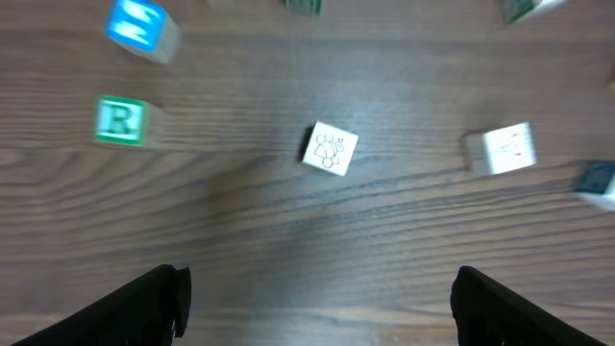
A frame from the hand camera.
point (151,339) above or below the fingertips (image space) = below
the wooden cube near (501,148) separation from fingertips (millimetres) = 192
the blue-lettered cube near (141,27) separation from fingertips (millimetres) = 198
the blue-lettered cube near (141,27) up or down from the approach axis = up
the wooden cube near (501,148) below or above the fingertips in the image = above
